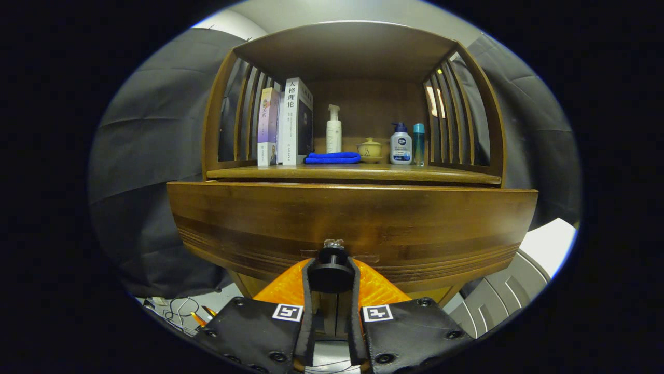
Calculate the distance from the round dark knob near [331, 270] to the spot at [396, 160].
Approximately 41.1 centimeters
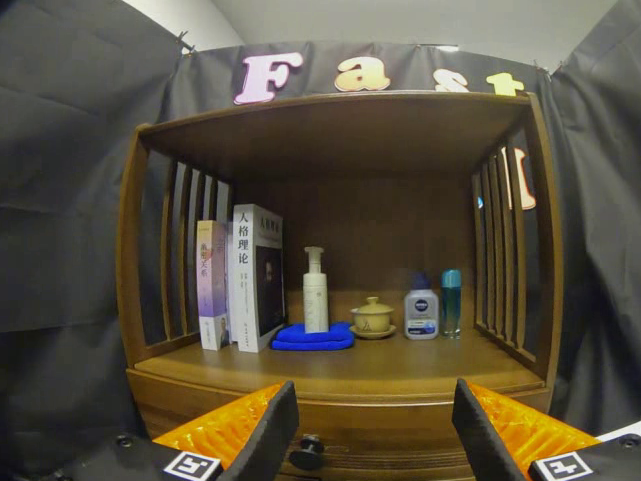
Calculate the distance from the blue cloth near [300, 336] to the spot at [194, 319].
Approximately 20.0 centimeters
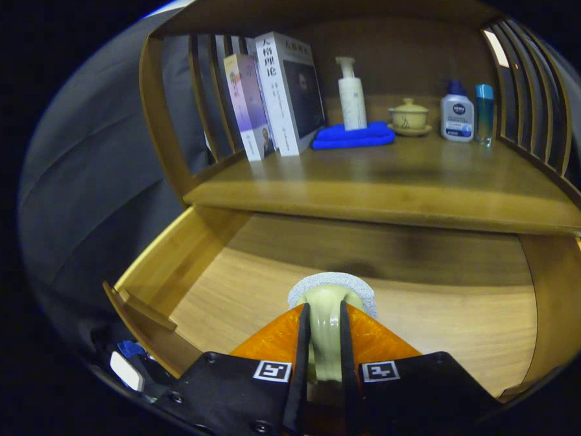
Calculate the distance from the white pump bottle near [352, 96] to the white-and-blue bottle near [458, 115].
Approximately 19.1 centimeters
